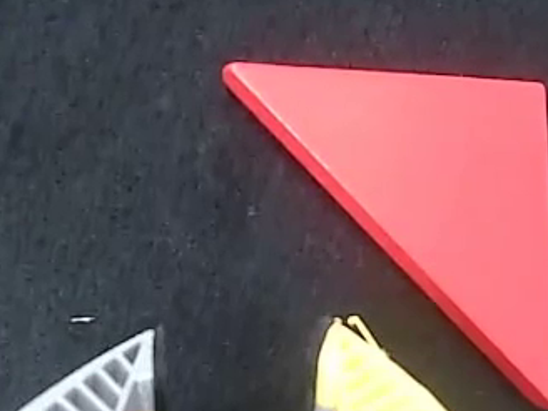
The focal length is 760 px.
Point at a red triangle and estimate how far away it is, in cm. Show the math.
Position in the image: (423, 199)
Edge pixels: (381, 246), (545, 87)
Apparent span = √((545 - 381)² + (246 - 87)²) = 228 px
True span ≈ 5.1 cm
Distance = focal length · true span / apparent span = 760 · 5.1 / 228 = 17.0 cm
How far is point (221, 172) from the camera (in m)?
0.16
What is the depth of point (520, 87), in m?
0.16
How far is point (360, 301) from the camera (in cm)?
15.7
